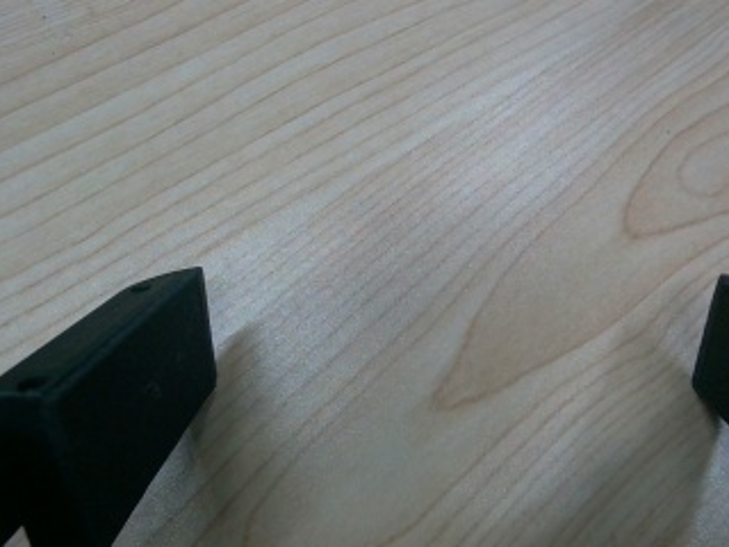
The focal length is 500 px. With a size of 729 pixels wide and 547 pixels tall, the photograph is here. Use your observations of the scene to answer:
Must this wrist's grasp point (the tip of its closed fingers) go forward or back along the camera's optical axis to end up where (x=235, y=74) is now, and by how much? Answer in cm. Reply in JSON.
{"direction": "forward", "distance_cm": 2.2}

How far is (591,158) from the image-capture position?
0.115 meters

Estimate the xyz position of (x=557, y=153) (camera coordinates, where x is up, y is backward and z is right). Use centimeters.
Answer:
(2.9, -11.6, 4.7)

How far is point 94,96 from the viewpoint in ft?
0.440

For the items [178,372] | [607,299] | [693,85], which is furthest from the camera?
[693,85]

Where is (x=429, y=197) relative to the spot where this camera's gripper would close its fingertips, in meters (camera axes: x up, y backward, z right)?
(0.025, -0.001, -0.005)

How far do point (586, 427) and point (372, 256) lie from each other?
55 millimetres

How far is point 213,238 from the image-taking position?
11.3 centimetres

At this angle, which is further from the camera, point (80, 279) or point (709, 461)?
point (80, 279)

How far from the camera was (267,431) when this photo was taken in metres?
0.094

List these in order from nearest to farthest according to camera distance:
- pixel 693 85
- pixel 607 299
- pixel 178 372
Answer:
pixel 178 372 < pixel 607 299 < pixel 693 85

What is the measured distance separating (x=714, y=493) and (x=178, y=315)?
0.317 feet

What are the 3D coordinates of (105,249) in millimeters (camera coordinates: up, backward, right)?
(5, -114, -57)

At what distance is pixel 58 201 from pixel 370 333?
0.080 metres

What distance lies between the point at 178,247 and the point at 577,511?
0.096 m

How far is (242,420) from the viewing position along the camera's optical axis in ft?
0.314

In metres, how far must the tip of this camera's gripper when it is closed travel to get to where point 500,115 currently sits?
0.051

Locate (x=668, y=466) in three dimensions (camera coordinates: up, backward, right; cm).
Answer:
(-3.5, -8.5, 5.6)

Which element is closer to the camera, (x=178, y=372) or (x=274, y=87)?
(x=178, y=372)

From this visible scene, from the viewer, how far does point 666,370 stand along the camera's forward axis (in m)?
0.093

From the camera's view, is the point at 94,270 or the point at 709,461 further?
the point at 94,270

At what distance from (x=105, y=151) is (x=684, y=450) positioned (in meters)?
0.143

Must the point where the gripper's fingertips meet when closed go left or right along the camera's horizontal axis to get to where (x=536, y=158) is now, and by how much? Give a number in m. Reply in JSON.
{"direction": "right", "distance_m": 0.022}

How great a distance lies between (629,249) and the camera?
0.104 m

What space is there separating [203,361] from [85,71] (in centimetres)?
9.9

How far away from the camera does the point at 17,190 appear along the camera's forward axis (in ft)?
0.403

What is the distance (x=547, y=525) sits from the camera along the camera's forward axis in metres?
0.083
